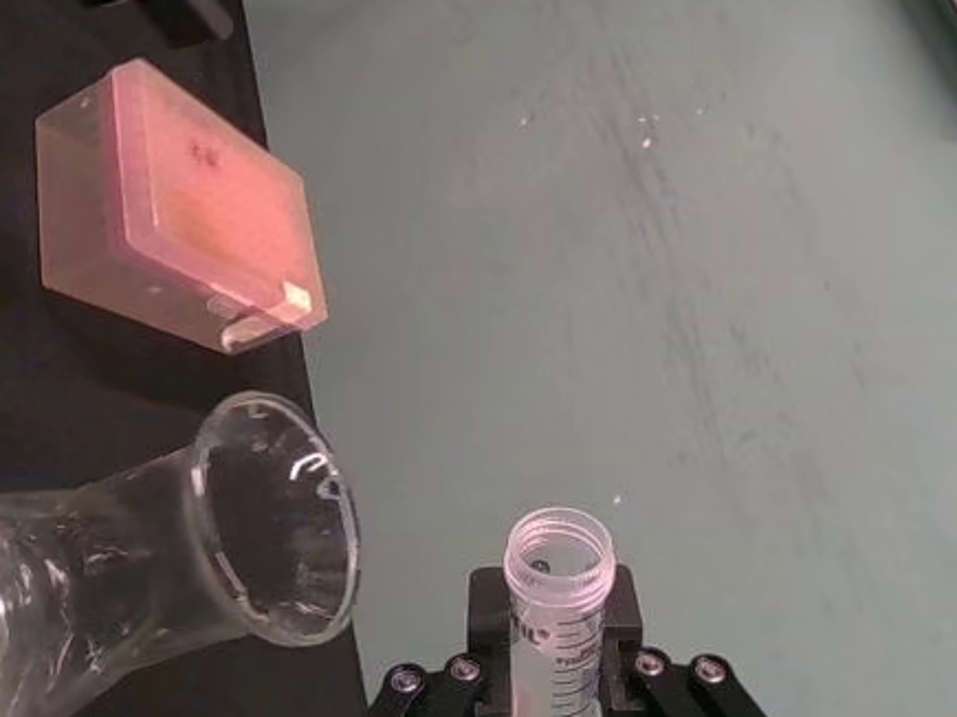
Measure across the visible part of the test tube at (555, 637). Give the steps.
Actual size ~ 1.5 cm
Opposite edges: (511, 637), (601, 637)
Size in pixels = 601 - 511 = 90 px
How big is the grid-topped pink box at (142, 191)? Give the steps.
Actual size ~ 12.3 cm
Opposite edges: (37, 153), (316, 255)
Size in pixels = sqrt((316 - 37)**2 + (255 - 153)**2) = 297 px
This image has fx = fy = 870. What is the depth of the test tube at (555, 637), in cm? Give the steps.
Depth = focal length * actual size / size in pixels = 870 * 1.5 / 90 = 14.5 cm
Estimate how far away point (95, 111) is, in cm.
33.4
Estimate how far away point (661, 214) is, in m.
0.80
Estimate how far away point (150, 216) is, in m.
0.31
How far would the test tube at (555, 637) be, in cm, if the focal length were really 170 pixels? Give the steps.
Depth = focal length * actual size / size in pixels = 170 * 1.5 / 90 = 2.8 cm
